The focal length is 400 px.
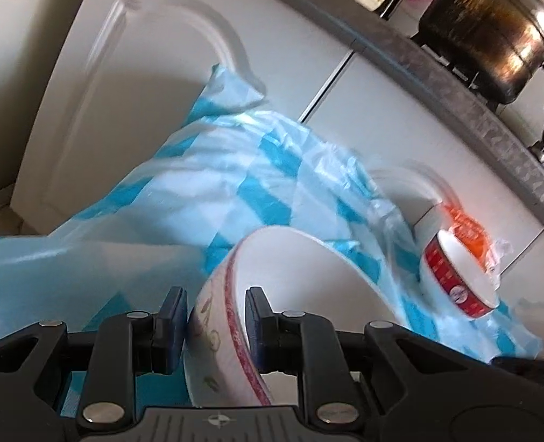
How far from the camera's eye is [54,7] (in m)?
0.456

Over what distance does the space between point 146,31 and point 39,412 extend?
49.7 cm

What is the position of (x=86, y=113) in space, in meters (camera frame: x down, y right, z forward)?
(-0.152, -0.263, 0.513)

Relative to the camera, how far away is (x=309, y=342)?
90 mm

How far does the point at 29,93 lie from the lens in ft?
1.802

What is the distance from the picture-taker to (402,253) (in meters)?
0.419

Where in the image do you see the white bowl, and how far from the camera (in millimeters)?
[299,289], 189 millimeters

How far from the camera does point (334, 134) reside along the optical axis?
18.98 inches

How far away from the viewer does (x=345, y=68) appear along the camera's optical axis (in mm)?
445

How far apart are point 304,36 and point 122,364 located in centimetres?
43.2

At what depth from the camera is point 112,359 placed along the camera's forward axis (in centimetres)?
7.5

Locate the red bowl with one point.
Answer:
[460,273]

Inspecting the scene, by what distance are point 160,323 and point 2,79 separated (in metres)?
0.572

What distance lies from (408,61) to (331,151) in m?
0.140

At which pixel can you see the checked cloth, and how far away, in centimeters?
(203,203), 21.7 centimeters

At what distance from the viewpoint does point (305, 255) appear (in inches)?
7.24

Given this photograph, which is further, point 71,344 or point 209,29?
point 209,29

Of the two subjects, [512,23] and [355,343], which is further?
[512,23]

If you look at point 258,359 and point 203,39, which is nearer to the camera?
point 258,359

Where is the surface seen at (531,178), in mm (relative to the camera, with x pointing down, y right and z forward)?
(-50, 349, 448)
